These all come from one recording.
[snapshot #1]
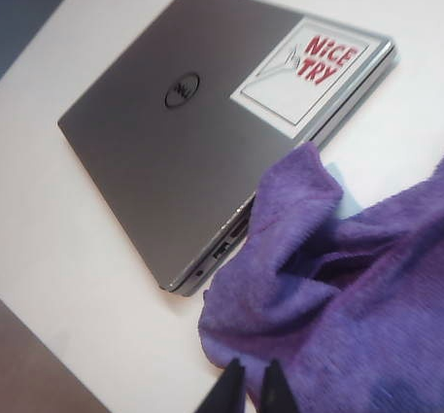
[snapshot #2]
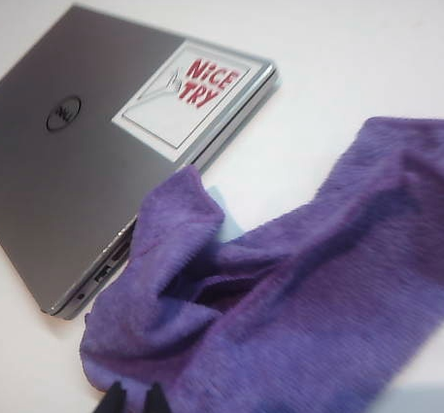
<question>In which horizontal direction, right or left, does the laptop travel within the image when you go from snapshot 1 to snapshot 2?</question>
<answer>Left.</answer>
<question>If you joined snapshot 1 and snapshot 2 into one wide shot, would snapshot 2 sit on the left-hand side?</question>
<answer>No.</answer>
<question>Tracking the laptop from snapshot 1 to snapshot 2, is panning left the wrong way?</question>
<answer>No.</answer>
